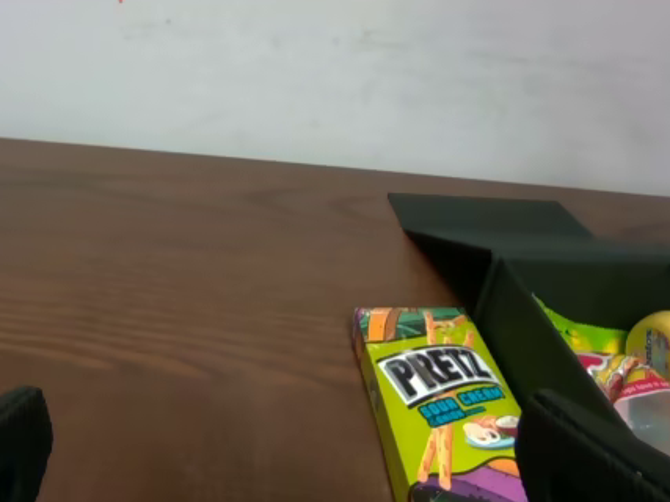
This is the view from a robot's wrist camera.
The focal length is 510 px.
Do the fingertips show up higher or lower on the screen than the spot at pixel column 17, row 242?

The fingertips are lower in the picture.

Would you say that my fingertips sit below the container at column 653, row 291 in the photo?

Yes.

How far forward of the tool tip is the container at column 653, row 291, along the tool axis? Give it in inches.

Still 9 in.

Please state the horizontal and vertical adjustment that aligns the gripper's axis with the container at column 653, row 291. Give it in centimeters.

Move the gripper 25 cm to the right and 11 cm down.

